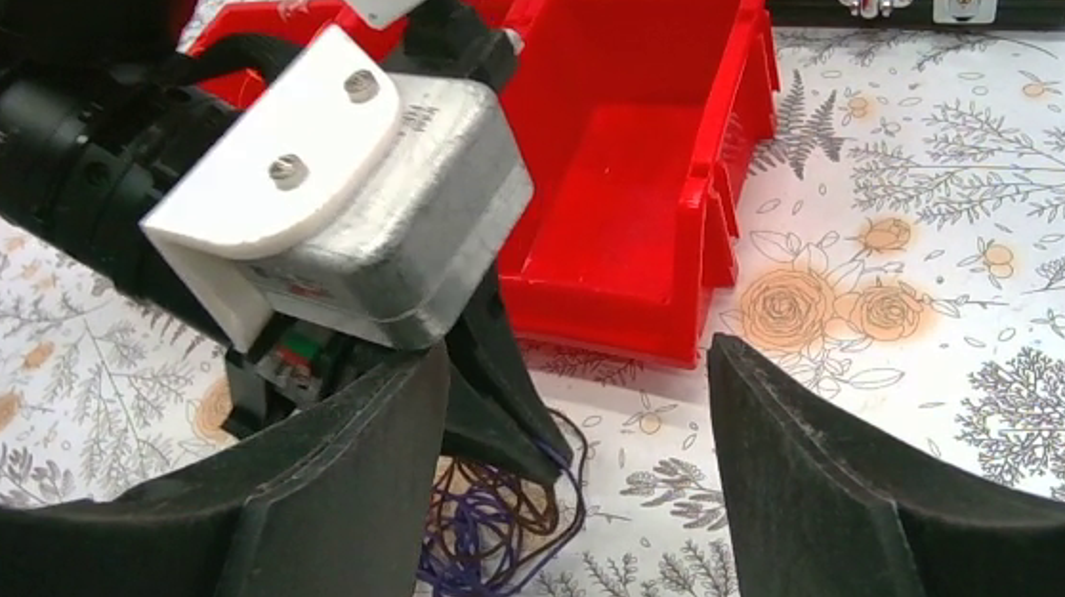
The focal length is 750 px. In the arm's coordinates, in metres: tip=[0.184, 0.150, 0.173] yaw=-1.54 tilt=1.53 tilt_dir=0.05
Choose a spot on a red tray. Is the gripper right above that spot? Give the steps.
Red tray: at (640, 96)
Going straight down, the gripper lands at: (721, 569)
Gap right in the image ≈ -0.017 m
Gap up in the image ≈ 0.252 m
Image right, in the arm's axes = (cos(yaw), sin(yaw)) = (cos(-1.54), sin(-1.54)) = (0.031, -1.000)
Image up, in the arm's axes = (-sin(yaw), cos(yaw)) = (1.000, 0.031)
Move = gap right · image right + gap up · image up = -0.017 · (0.031, -1.000) + 0.252 · (1.000, 0.031) = (0.251, 0.025) m
Goal = tip + move = (0.184, 0.150) + (0.251, 0.025) = (0.435, 0.175) m
Length of the move = √(0.251² + 0.025²) = 0.252 m
Lined up (within 0.02 m)? 0.252 ≥ 0.02, so no
